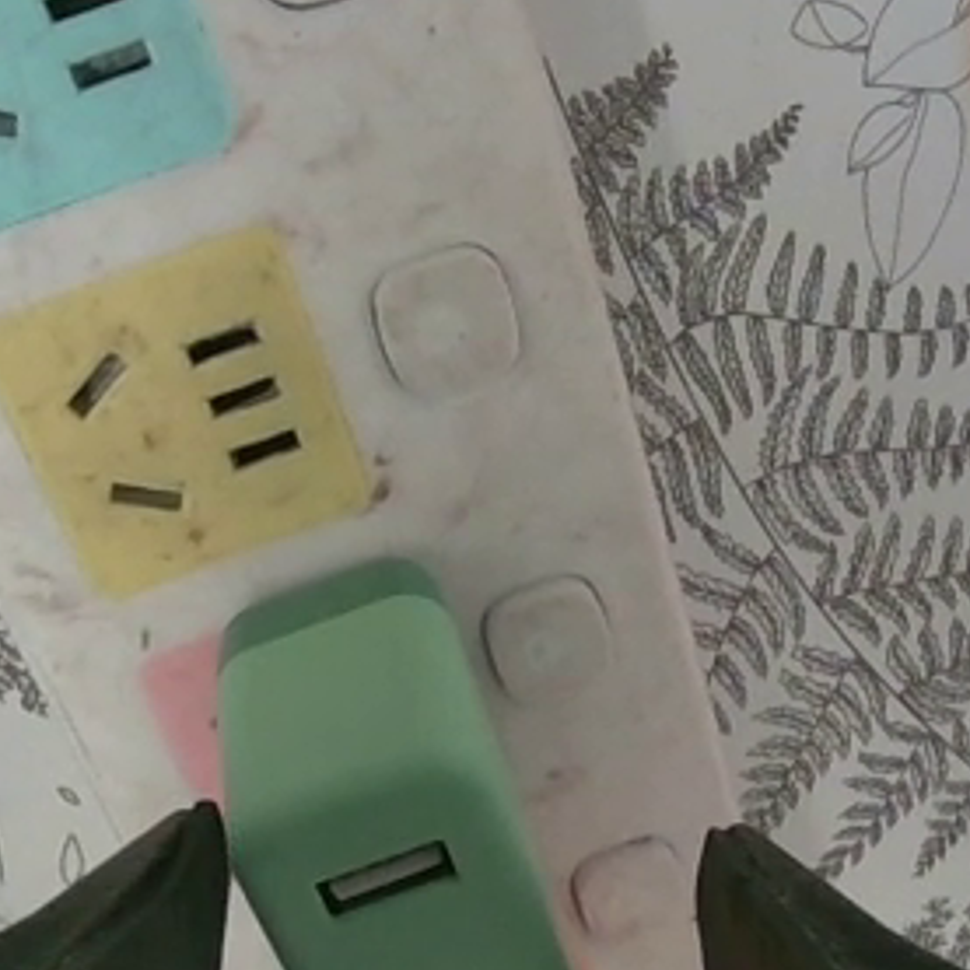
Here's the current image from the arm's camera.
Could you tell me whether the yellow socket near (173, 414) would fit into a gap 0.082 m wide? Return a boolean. True
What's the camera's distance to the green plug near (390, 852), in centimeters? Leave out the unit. 12.5
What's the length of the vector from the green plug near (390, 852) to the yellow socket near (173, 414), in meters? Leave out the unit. 0.058
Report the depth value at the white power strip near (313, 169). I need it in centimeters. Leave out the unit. 14.3
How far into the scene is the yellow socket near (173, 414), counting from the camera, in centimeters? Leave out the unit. 15.1
